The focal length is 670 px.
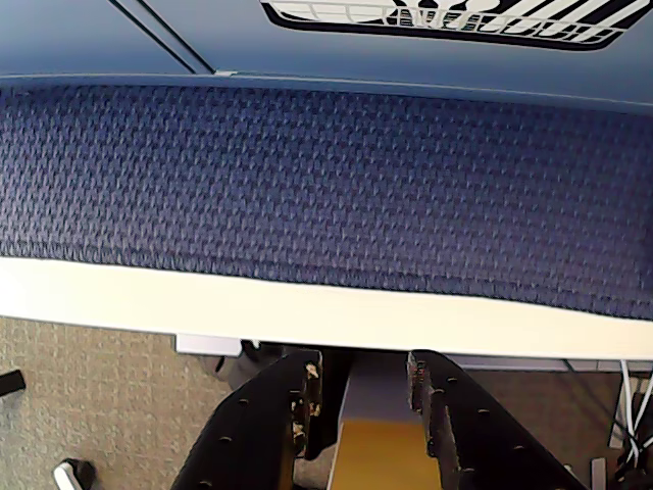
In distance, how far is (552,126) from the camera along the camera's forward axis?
0.25 meters

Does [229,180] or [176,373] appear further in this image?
[176,373]

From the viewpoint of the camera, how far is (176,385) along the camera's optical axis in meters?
0.94

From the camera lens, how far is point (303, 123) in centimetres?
25.9

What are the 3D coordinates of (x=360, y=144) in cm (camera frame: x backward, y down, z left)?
(-25.8, -3.7, -0.4)

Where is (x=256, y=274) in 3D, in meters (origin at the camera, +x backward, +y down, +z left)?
(-0.265, 0.013, 0.037)

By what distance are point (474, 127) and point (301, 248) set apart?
0.269 feet

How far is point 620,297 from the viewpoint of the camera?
26.3 cm

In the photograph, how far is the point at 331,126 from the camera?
10.20 inches

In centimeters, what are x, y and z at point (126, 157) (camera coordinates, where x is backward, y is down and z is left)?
(-26.3, -3.3, 8.9)

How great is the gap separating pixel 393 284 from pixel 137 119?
121 mm

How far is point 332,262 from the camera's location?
0.862 feet

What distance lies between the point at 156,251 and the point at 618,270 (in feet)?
0.61

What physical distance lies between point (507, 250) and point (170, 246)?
0.13m

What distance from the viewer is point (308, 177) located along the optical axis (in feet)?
0.85

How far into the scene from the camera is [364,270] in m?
0.26

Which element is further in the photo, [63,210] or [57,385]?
[57,385]

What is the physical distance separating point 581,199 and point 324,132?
10.3 centimetres

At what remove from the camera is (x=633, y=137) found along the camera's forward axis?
0.26m

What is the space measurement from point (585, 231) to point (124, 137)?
0.611 ft
